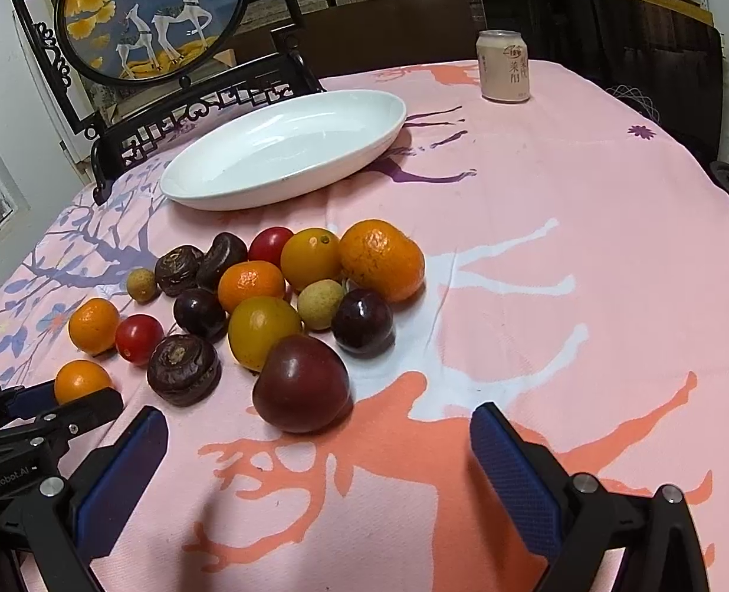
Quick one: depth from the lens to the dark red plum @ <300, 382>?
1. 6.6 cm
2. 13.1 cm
2
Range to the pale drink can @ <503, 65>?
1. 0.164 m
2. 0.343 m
2
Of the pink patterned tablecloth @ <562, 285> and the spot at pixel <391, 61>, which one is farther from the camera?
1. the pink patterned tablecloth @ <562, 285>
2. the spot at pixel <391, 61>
2
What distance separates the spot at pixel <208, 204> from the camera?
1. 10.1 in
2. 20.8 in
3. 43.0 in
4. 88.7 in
1
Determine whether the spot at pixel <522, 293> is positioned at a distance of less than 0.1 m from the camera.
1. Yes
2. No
2
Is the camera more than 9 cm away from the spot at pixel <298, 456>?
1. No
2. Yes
2
